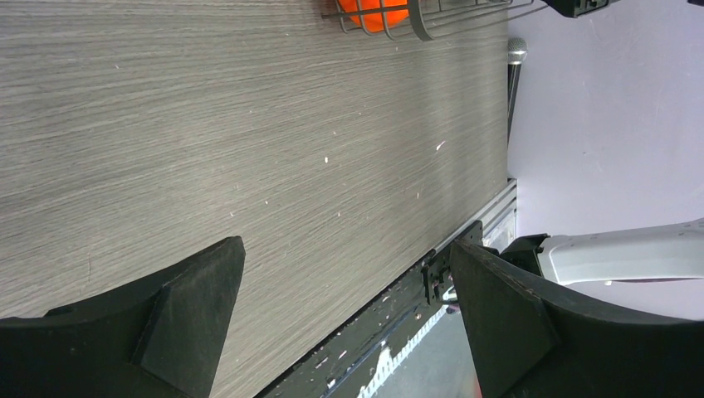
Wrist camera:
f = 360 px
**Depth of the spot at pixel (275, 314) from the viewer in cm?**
It's 33.8 cm away.

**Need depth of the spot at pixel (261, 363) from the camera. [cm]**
33.2 cm from the camera.

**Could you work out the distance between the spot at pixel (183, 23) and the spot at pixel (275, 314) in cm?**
About 25.3 cm.

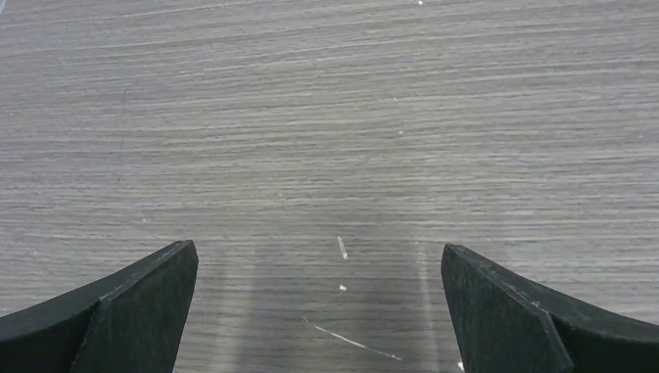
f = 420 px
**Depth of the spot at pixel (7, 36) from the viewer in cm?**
It's 28.9 cm away.

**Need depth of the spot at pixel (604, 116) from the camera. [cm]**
19.3 cm from the camera.

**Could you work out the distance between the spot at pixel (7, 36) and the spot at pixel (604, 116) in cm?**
About 36.6 cm.

